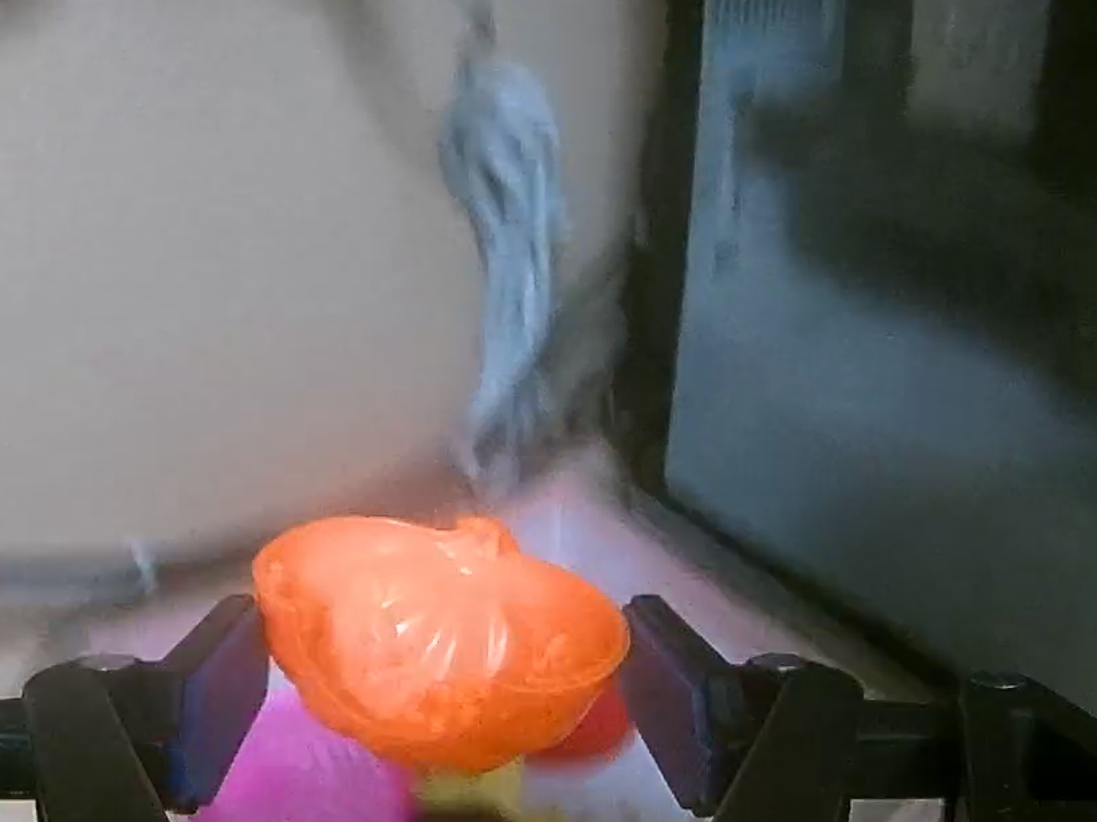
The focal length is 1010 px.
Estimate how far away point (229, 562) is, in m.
0.396
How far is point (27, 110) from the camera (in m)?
0.309
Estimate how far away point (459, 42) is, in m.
0.391
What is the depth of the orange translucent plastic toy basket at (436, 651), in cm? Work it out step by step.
Physical size ≈ 4.7 cm
Opposite edges: (270, 650), (630, 647)
Size in the image = √((630 − 270)² + (650 − 647)²) = 360 px
Depth = focal length × physical size ÷ size in the image = 1010 × 4.7 ÷ 360 = 13.2 cm
